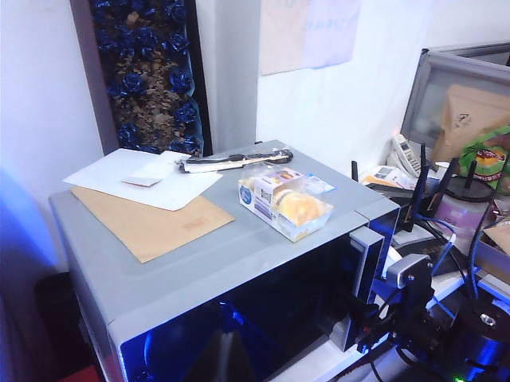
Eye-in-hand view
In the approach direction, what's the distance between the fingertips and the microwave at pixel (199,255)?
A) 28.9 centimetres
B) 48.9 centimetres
A
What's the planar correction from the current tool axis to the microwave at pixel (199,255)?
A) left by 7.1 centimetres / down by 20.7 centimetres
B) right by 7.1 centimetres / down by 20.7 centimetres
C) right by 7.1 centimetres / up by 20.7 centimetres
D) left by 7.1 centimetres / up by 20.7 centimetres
A
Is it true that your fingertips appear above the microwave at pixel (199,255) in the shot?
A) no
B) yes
A
